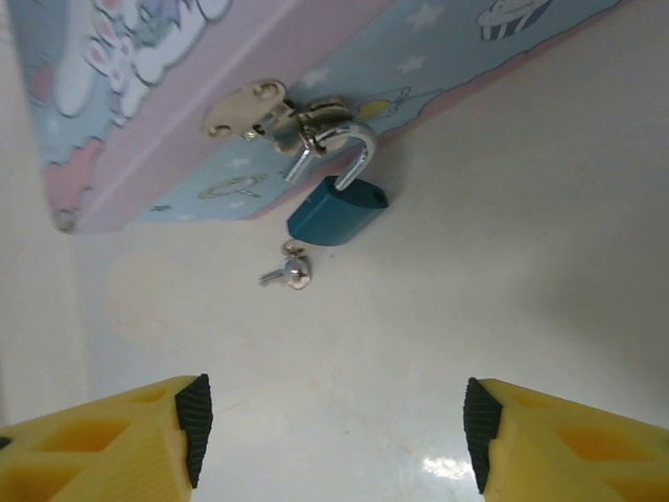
Q1. What's the depth of the latch at (251,110) in this frame (cm)?
A1. 8.8 cm

Q2. Which is more close to camera, point (50,105) or point (213,138)?
A2. point (213,138)

Q3. How far is point (370,70) from where the picture was taken (cm)?
A3. 9.0 cm

Q4. Between point (365,352) and the latch at (251,110), how far is it (cm)?
A4. 9.5 cm

